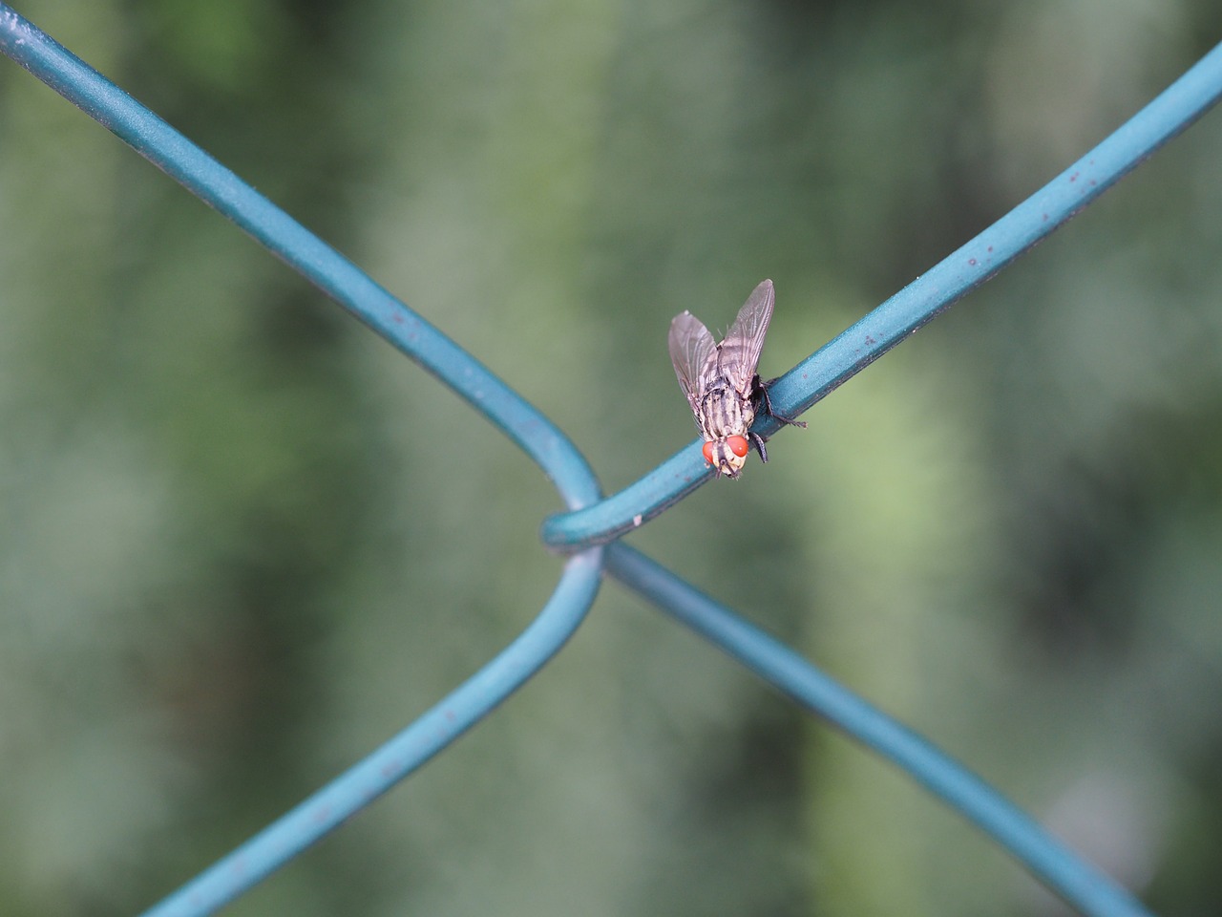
[INFO] Euclidean the surface at x=580, y=567–the fly @ x=726, y=380: 17 mm
[INFO] the fly depth value: 101 mm
[INFO] the surface at x=938, y=292 observed depth: 75 mm
[INFO] depth at the surface at x=1014, y=232: 75 mm
[INFO] the surface at x=737, y=412 distance to camera: 98 mm
[INFO] sensor-to-surface at x=580, y=567 distance: 92 mm
[INFO] real distance the surface at x=737, y=412 to the surface at x=1014, y=232: 27 mm
